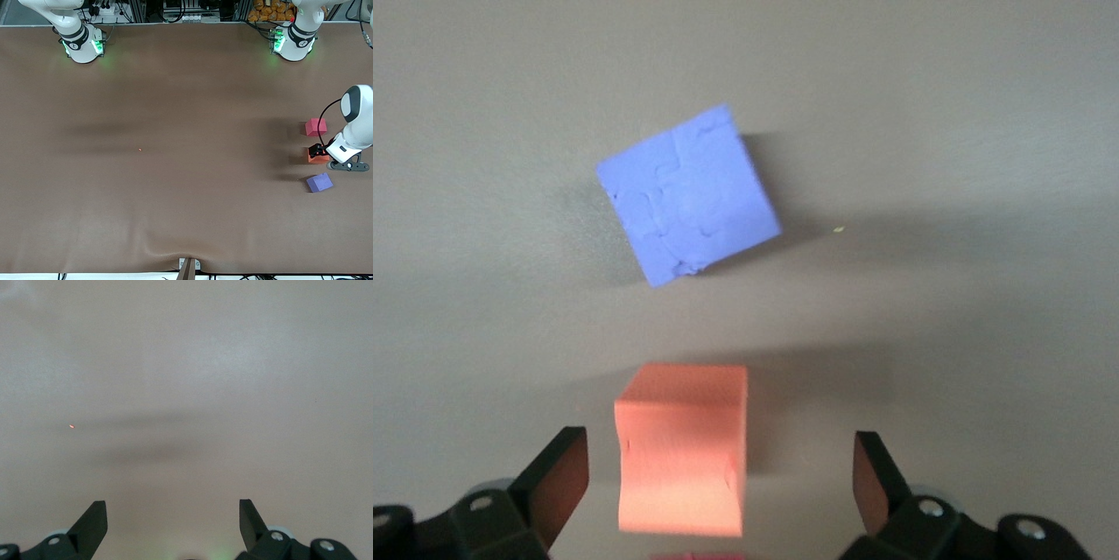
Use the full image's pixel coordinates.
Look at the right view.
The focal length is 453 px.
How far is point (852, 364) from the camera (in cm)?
25.9
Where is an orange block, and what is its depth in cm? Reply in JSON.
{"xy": [682, 455], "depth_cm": 19.8}
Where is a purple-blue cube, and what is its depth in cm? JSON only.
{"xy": [689, 196], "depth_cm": 18.9}
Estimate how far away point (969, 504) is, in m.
0.270
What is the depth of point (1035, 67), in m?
0.235
